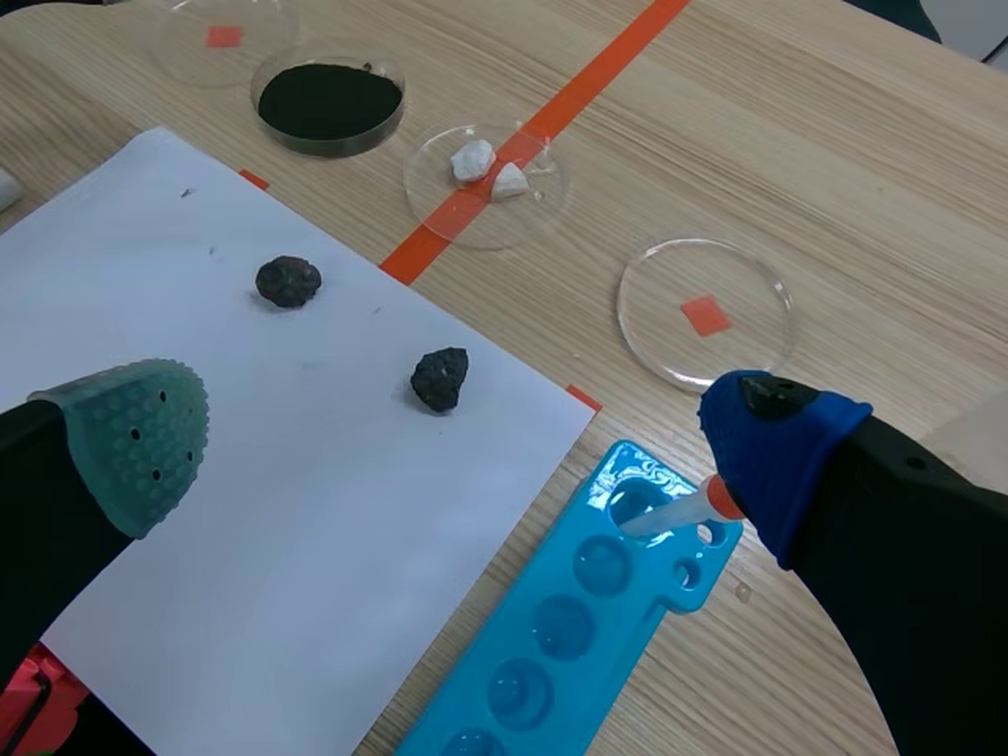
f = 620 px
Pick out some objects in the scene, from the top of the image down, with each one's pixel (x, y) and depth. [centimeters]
- clear petri dish: [199, 43]; 38.8 cm
- clear petri dish: [329, 52]; 39.0 cm
- black powder: [311, 101]; 36.6 cm
- white rock: [471, 163]; 34.0 cm
- white rock: [509, 183]; 33.8 cm
- clear petri dish: [465, 216]; 33.9 cm
- black rock: [289, 282]; 29.9 cm
- clear petri dish: [693, 312]; 32.1 cm
- black rock: [437, 380]; 27.9 cm
- white paper sheet: [369, 452]; 28.0 cm

